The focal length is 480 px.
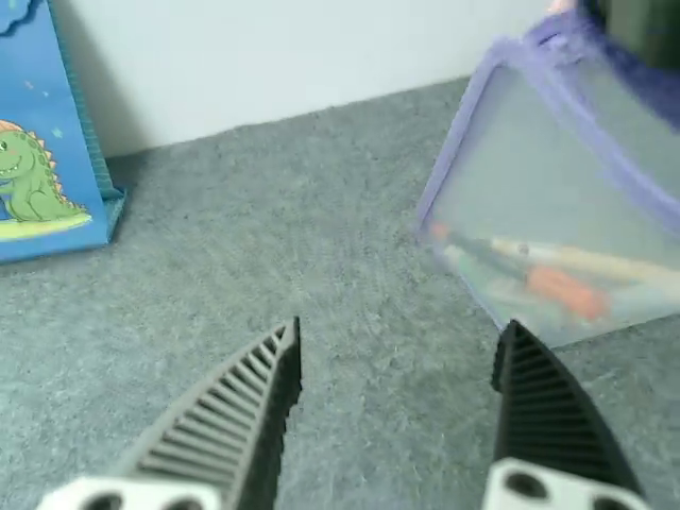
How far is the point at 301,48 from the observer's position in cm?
50.3

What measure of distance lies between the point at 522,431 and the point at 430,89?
0.510 meters

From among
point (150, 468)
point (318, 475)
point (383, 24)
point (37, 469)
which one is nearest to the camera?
point (150, 468)

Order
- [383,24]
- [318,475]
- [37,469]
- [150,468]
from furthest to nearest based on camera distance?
[383,24] > [37,469] > [318,475] > [150,468]

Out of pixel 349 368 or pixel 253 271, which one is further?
pixel 253 271

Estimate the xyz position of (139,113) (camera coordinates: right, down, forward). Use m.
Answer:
(-0.220, -0.158, 0.536)

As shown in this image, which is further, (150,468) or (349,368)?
(349,368)

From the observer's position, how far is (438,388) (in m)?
0.332

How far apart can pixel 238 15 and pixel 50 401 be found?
385 mm

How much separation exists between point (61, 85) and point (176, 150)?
14.4 centimetres

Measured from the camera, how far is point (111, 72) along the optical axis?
1.638ft

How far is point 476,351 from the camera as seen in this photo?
0.343 metres

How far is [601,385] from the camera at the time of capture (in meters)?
0.315

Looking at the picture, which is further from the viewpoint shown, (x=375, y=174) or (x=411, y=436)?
(x=375, y=174)

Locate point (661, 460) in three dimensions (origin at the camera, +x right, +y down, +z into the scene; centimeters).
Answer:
(19.1, 12.1, 28.2)

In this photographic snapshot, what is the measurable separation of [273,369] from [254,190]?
400 mm

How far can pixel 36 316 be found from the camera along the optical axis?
0.437 metres

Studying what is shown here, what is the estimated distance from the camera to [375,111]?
0.539 metres

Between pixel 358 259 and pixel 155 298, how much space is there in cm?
18.3

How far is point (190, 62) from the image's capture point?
0.501 m

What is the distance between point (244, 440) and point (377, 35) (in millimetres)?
494

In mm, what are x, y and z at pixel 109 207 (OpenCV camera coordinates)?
(-233, -49, 493)

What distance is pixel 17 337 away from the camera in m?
0.426
